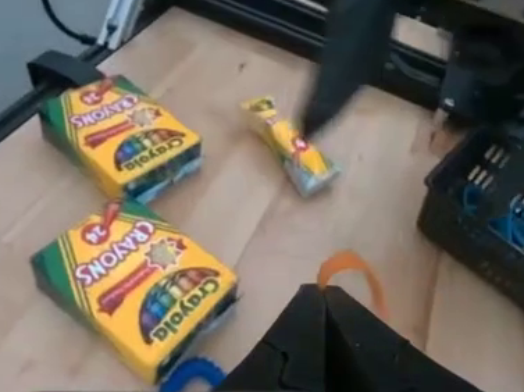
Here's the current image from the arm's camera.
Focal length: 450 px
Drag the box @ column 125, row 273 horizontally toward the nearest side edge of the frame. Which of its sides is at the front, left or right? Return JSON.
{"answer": "left"}
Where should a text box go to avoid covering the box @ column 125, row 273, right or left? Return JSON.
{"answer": "right"}
